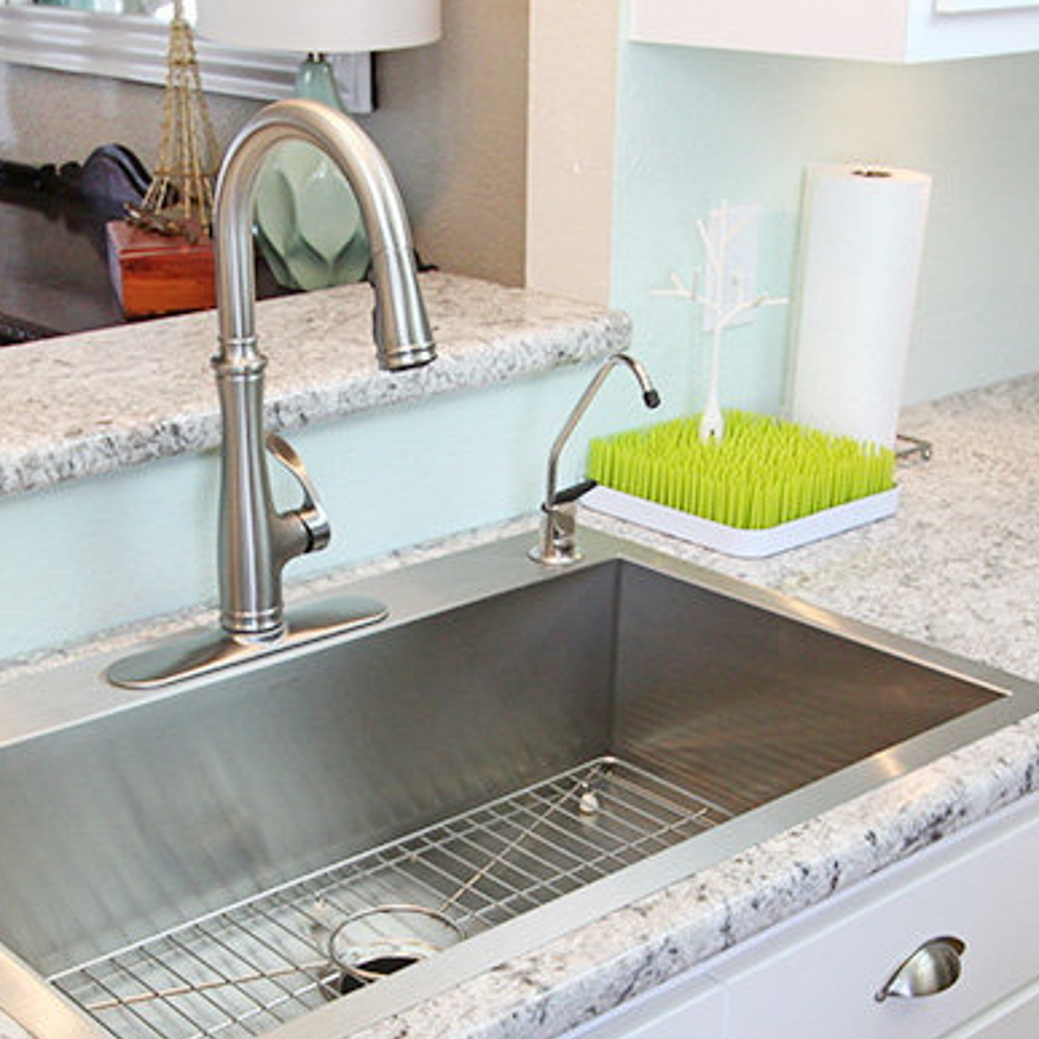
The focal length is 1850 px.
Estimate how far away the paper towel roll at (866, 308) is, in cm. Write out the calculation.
Opposite edges: (870, 166), (836, 435)
Actual size ~ 26.1 cm
Size in pixels = sqrt((870 - 836)**2 + (435 - 166)**2) = 271 px
Depth = focal length * actual size / size in pixels = 1850 * 26.1 / 271 = 178.2 cm
